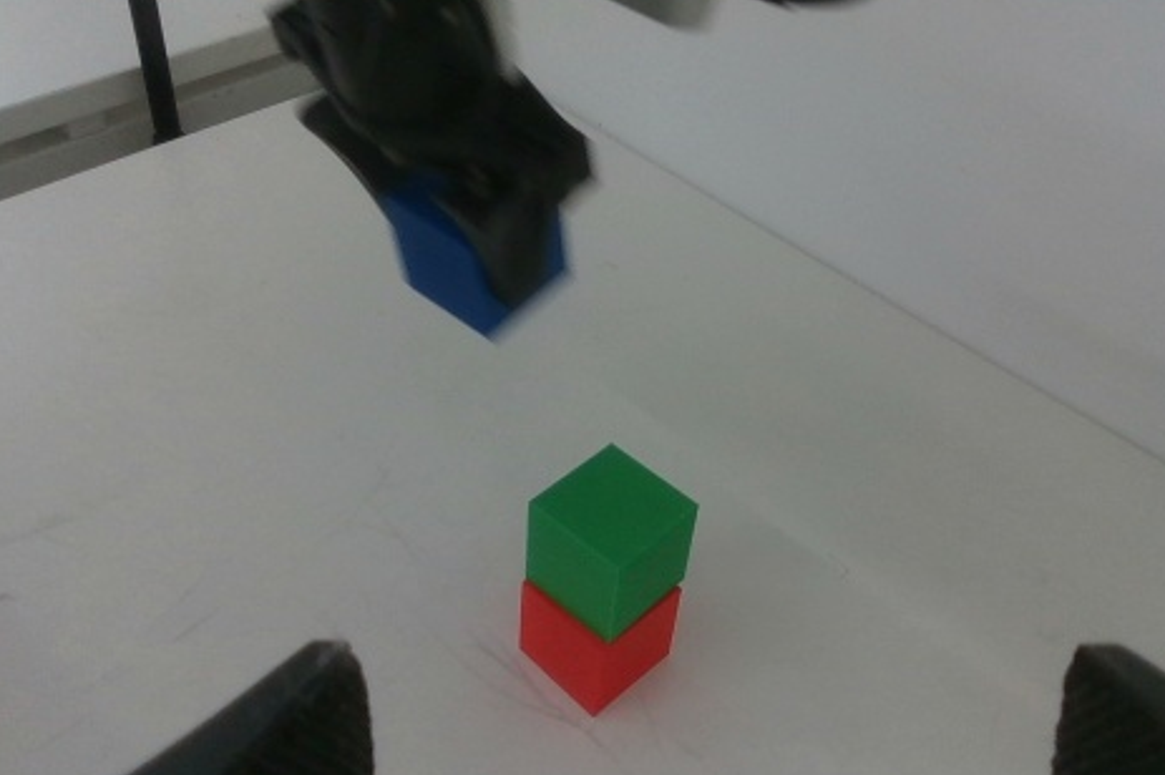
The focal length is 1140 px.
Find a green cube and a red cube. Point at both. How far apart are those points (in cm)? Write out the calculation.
Green cube: pixel (612, 517), depth: about 46.0 cm
Red cube: pixel (595, 668), depth: about 49.5 cm
Difference in the image plane: about 6.9 cm
Depth difference = 49.5 - 46.0 = 3.5 cm
Distance = sqrt(difference in the image plane^2 + depth difference^2) = sqrt(6.9^2 + 3.5^2) = 7.7 cm
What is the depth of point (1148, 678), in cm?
10.7
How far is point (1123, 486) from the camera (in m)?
0.668
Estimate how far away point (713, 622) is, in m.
0.563
